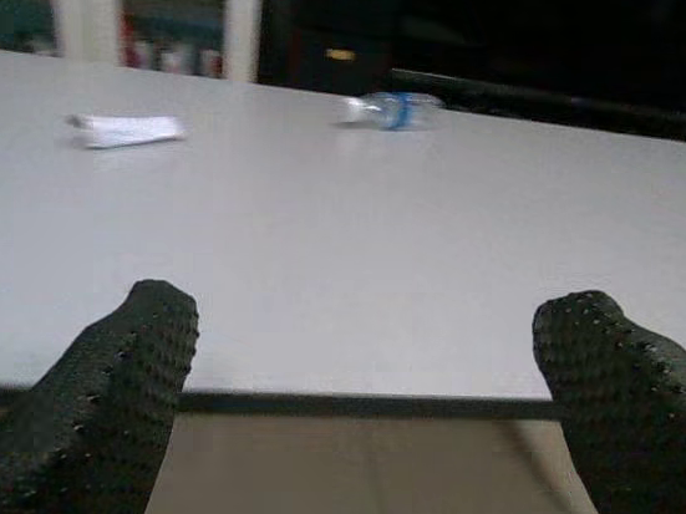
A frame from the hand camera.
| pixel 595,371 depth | 0.08 meters |
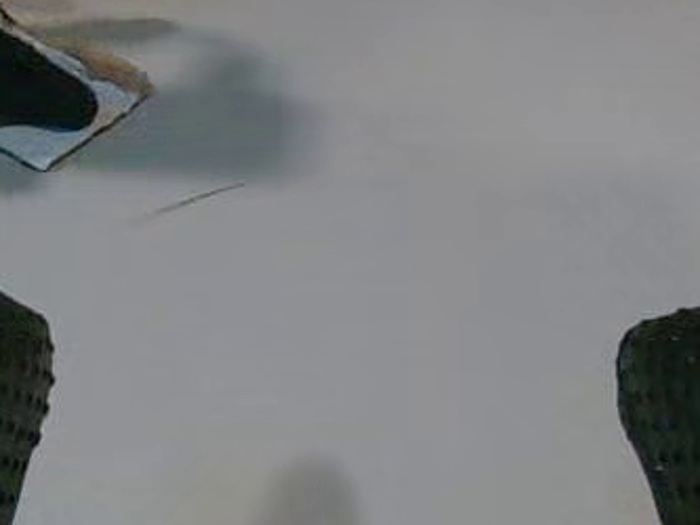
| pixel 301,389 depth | 0.19 meters |
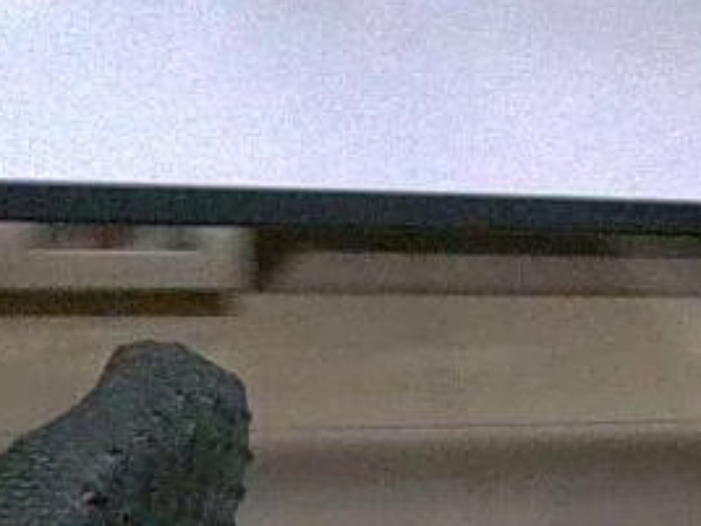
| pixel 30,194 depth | 0.47 meters |
